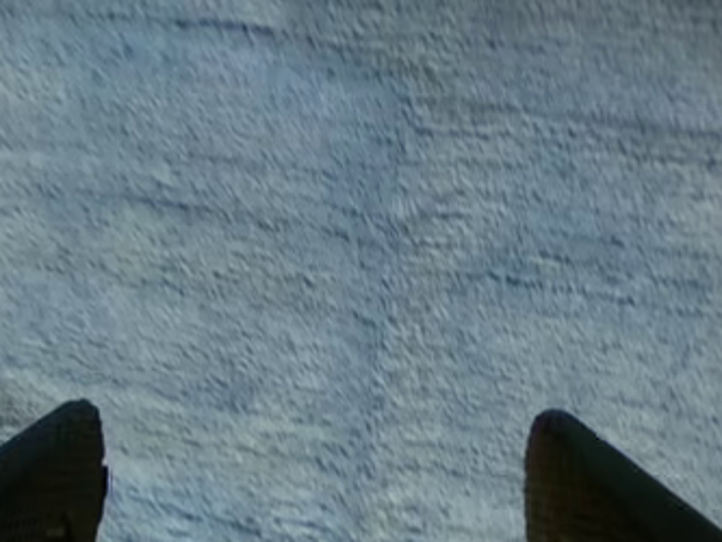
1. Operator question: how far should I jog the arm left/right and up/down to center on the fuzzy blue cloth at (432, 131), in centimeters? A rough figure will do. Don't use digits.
Three centimetres to the right, one centimetre up.
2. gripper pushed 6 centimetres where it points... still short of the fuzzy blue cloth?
Yep.
